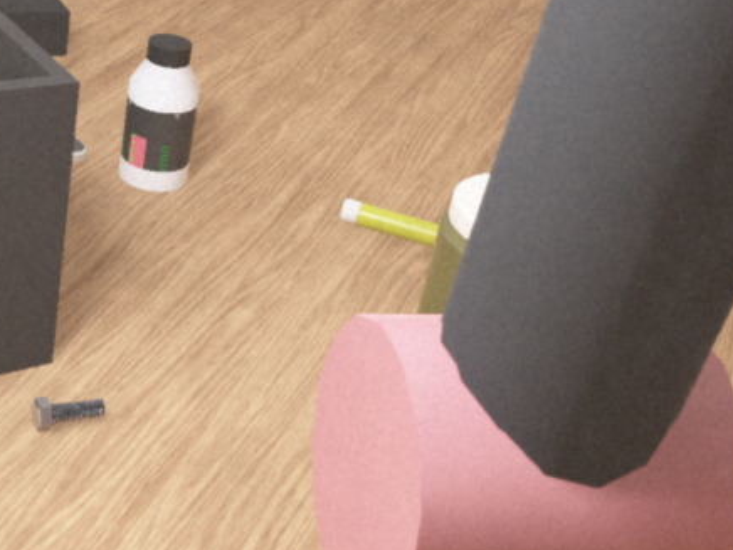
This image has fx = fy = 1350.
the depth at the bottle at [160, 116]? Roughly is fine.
Seen from the camera, the bottle at [160, 116] lies at a depth of 909 millimetres.
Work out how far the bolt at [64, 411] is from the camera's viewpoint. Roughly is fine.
Looking through the camera, the bolt at [64, 411] is about 689 millimetres away.
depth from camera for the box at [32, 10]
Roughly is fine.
Relative to the camera, the box at [32, 10] sits at a depth of 1076 millimetres.
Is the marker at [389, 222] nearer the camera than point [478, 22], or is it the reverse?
Of the marker at [389, 222] and point [478, 22], the one in front from the camera's view is the marker at [389, 222].
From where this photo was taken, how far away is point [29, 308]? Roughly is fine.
The distance between the camera and point [29, 308] comes out to 711 millimetres.
